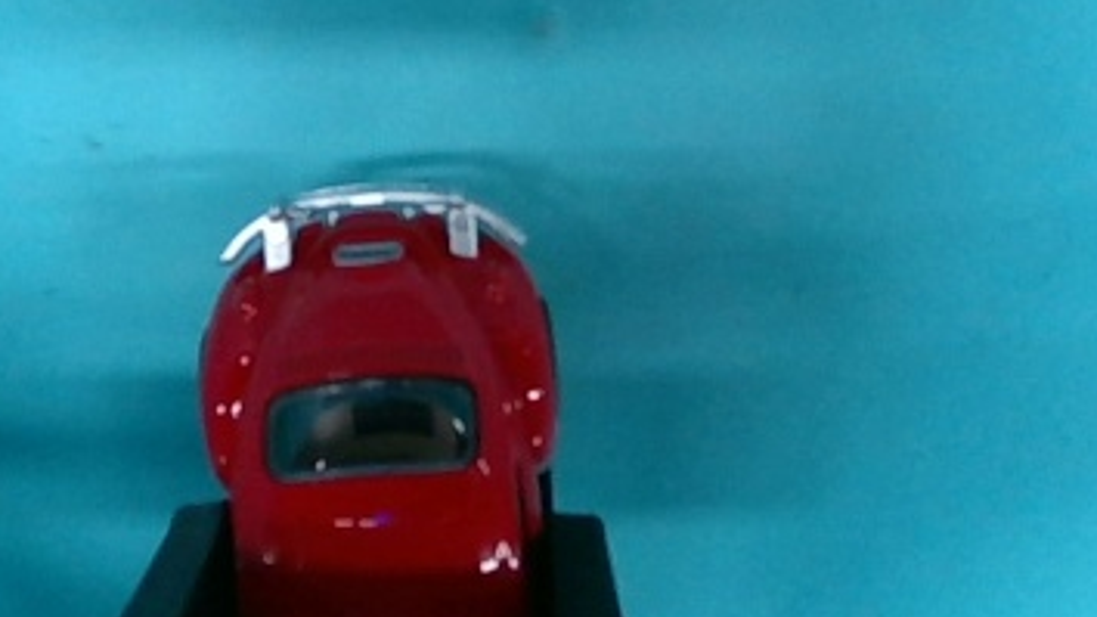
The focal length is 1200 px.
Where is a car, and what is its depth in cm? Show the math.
Location: (382, 358)
Edges: (233, 536), (537, 536)
Apparent span = 537 - 233 = 304 px
Actual span ≈ 3.5 cm
Depth = focal length * actual span / apparent span = 1200 * 3.5 / 304 = 13.8 cm
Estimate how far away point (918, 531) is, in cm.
22.0
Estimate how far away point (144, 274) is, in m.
0.194
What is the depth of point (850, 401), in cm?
21.0
